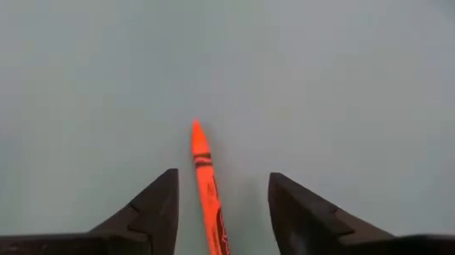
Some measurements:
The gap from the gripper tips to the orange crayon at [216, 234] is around 25 mm.
